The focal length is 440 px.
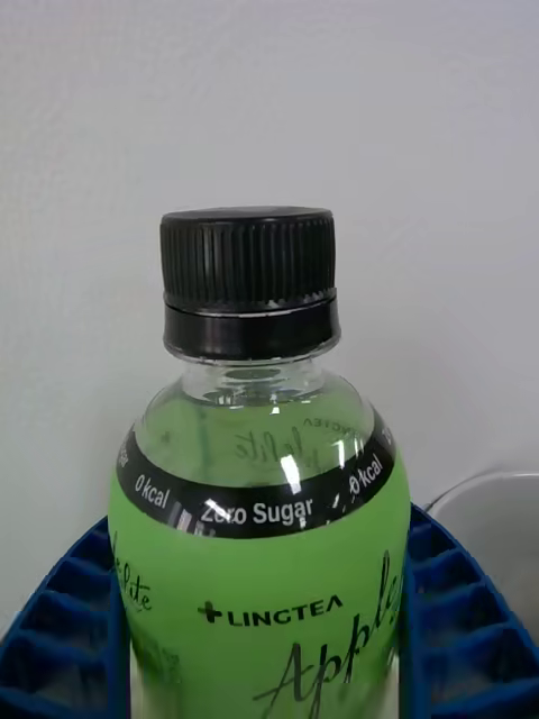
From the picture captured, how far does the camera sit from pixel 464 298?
0.251m

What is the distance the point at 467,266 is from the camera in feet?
0.805

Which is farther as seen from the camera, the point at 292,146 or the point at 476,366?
the point at 476,366

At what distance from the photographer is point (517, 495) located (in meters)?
0.342

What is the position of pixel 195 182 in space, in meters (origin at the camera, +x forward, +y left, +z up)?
(0.185, 0.030, 0.075)

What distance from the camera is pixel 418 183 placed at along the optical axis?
219 mm

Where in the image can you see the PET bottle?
(263, 528)

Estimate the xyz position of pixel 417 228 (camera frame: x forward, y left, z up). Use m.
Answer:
(0.226, -0.077, 0.068)

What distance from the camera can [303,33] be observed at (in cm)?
18.0

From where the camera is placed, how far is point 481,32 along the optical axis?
0.689 feet

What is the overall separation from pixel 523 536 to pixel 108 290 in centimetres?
36.8

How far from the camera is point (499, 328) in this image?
0.274m

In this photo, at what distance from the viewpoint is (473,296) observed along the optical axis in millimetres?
254

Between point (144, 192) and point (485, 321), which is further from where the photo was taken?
point (485, 321)

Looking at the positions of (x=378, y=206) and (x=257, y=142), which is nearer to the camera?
(x=257, y=142)

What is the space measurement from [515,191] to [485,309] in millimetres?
67

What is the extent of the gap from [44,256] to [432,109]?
0.190 m

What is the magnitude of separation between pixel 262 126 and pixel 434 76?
0.091 m
